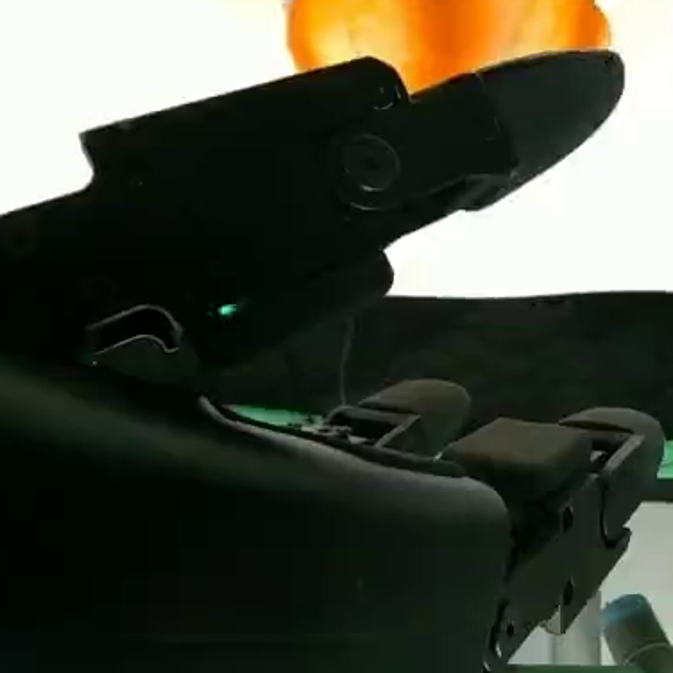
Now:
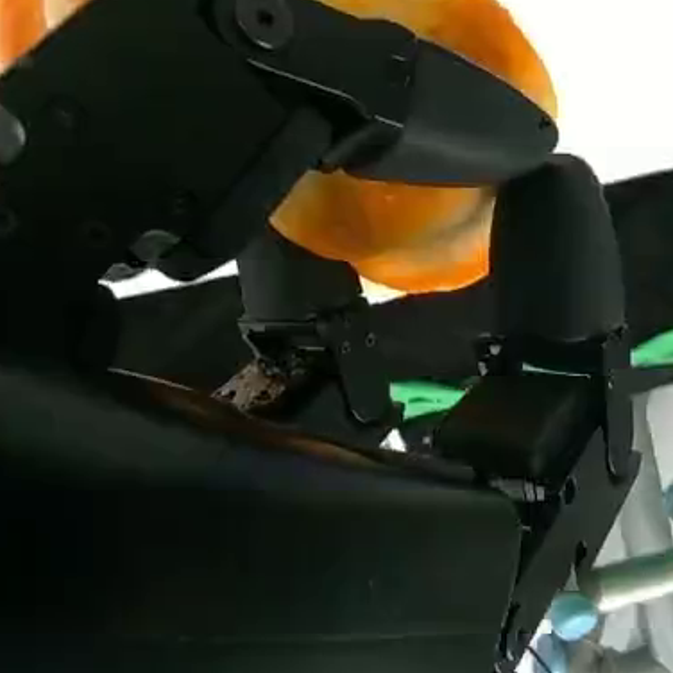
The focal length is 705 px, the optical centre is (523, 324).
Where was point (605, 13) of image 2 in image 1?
[652, 158]
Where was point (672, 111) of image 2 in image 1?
out of view
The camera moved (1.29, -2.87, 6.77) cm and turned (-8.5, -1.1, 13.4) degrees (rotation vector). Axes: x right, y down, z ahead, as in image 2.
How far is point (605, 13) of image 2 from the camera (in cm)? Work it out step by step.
Match in image 1: (652, 158)
Lens distortion: small
Without the rotation = (652, 158) rotated by (8.5, 1.1, -13.4) degrees = (616, 14)
Shift in x = 616 - 605 = 11 px
Pixels from centre = 616 - 523 = 93 px
Depth = (focal length · move right - pixels from centre · move ahead) / shift = (705 · 1.29 - 93 · 6.77) / 11 = (909.45 - 629.61) / 11 = 279.84 / 11 = 25.4 cm
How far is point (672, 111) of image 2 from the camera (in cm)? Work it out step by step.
Match in image 1: out of view, so can't triangulate
Depth ≈ 36.6 cm
